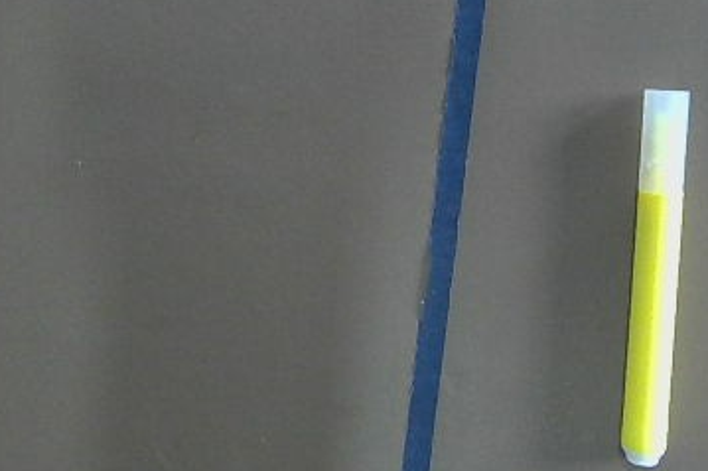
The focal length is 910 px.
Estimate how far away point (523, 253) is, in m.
0.325
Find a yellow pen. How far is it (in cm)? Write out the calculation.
Pixel: (665, 109)
Opposite edges: (642, 466), (668, 90)
Span in the image = sqrt((668 - 642)^2 + (466 - 90)^2) = 377 px
Physical span ≈ 13.3 cm
Depth = focal length * physical span / span in the image = 910 * 13.3 / 377 = 32.1 cm
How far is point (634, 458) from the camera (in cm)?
32.3
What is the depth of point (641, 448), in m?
0.321
